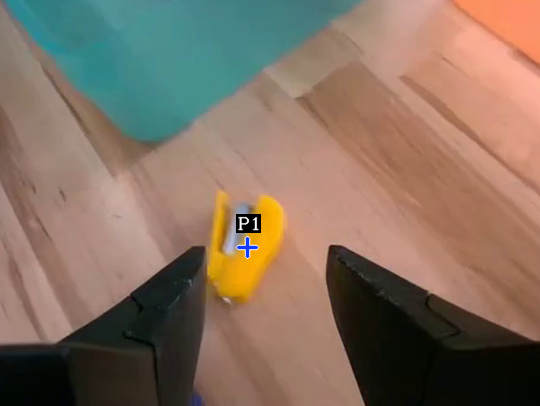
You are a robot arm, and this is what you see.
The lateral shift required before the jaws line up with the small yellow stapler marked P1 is 0.6 centimetres left.
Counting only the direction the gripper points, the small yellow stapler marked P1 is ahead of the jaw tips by 2.5 centimetres.
